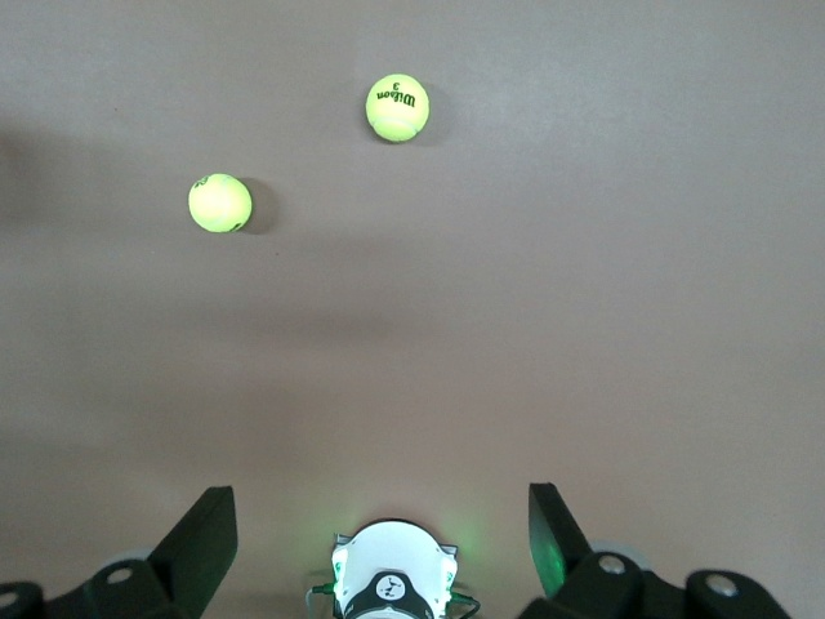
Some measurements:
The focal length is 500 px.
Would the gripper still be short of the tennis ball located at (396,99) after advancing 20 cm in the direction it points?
Yes.
